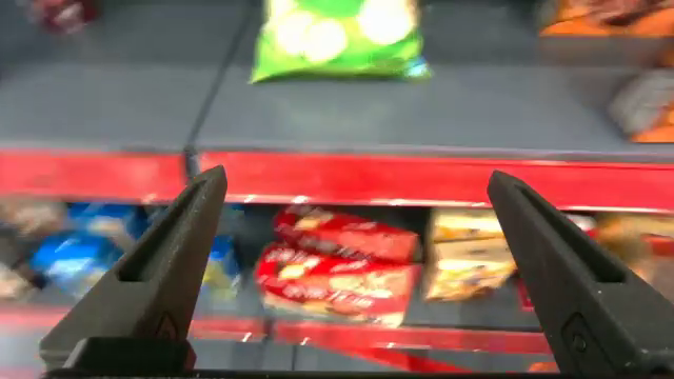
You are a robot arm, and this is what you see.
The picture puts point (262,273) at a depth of 52.1 centimeters.
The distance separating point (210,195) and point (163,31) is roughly 41.4 centimeters.
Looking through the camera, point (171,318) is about 8.0 centimeters away.
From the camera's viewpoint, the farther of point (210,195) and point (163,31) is point (163,31).
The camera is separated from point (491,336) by 58.4 centimeters.
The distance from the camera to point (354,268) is 52.0 centimeters.
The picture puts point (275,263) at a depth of 52.8 centimeters.
